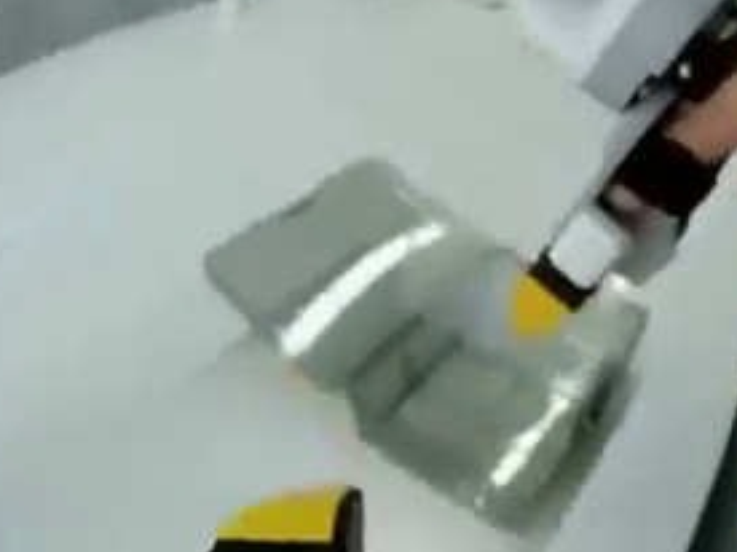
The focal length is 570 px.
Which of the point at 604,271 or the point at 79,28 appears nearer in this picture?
the point at 604,271

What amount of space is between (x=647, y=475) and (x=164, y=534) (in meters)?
0.278

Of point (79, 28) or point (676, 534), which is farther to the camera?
point (79, 28)

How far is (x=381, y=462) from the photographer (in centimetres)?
31.4

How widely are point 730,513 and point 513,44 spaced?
0.817 m

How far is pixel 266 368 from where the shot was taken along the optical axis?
1.218 ft

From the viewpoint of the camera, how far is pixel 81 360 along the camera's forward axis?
37.7 cm

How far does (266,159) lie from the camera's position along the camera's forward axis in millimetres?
577

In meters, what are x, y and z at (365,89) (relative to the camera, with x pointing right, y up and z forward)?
(-0.011, 0.239, 0.720)

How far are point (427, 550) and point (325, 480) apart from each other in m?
0.069

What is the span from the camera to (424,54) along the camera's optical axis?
0.826 metres

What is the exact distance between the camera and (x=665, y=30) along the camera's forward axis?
149 millimetres

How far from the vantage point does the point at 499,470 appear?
0.268 metres

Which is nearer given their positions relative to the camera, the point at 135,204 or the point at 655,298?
the point at 655,298

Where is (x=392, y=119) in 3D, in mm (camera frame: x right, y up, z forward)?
(23, 181, 648)

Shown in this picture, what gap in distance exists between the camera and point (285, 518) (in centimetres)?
10.1

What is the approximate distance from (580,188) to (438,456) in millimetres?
346
